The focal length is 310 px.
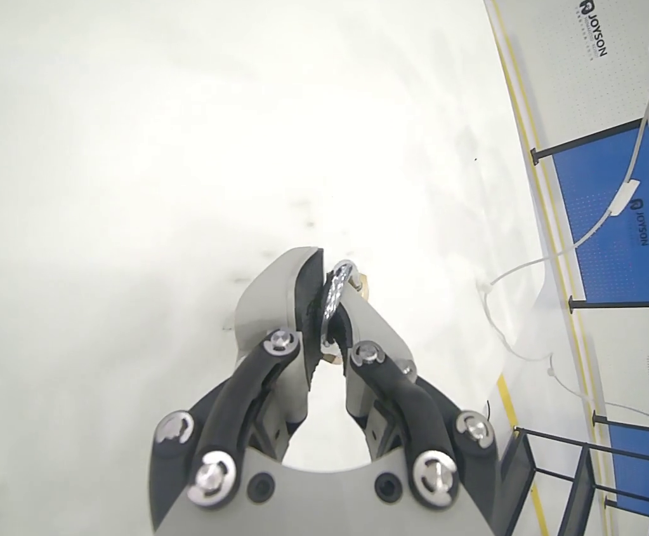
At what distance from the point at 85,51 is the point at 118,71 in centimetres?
1.4

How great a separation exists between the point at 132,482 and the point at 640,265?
3896 mm

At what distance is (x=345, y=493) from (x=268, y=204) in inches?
5.74

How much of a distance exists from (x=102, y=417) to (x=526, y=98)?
3139 millimetres

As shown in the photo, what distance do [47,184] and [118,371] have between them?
78mm

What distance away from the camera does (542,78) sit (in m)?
2.207

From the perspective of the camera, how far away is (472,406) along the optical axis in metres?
0.326

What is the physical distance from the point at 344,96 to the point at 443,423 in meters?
0.218

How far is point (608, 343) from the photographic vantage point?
10.135ft

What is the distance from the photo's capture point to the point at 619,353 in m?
3.043

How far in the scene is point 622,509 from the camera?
3.314 m

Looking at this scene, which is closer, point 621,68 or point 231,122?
point 231,122

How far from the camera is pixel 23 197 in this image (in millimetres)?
108

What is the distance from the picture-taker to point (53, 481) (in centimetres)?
10.6

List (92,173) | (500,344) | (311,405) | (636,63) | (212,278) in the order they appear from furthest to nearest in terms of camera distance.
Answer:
(636,63) > (500,344) > (311,405) > (212,278) > (92,173)

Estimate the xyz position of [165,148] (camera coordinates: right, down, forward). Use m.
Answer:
(-0.073, -0.055, 0.141)

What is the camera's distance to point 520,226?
45.0 centimetres

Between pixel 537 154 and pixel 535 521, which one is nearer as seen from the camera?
pixel 537 154

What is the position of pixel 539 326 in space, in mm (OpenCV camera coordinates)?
(1958, 532, 2647)

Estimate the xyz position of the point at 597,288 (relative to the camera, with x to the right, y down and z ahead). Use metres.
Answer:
(2.825, 0.203, 2.955)

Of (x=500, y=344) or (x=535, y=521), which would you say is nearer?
(x=500, y=344)

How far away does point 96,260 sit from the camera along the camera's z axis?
4.79 inches

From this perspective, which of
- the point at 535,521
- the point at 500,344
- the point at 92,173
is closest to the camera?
the point at 92,173
